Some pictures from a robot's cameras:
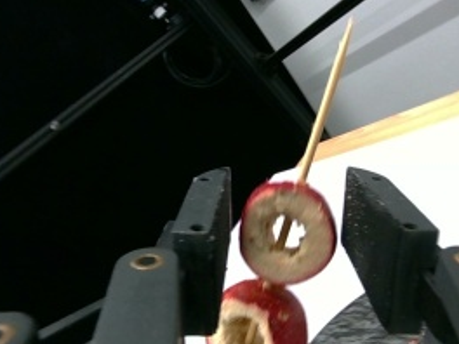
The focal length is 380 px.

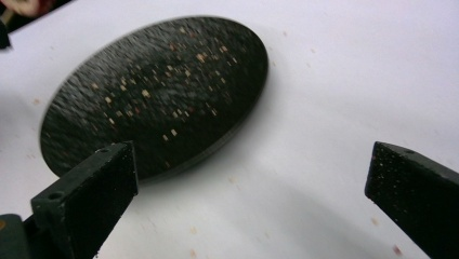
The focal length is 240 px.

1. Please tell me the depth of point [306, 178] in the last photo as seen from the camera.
0.15 m.
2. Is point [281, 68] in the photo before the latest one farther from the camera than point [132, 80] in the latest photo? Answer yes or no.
Yes.
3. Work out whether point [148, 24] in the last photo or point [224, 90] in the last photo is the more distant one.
Point [148, 24] in the last photo.
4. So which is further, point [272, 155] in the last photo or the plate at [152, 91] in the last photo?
The plate at [152, 91] in the last photo.
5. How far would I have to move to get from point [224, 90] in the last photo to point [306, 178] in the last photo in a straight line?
0.10 m.
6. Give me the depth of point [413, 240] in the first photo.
0.07 m.
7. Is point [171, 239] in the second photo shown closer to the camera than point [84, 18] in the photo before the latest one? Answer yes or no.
Yes.
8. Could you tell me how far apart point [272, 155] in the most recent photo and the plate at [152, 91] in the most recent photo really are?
0.13 m.
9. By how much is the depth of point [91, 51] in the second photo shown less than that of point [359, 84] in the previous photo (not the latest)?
1.32 m.
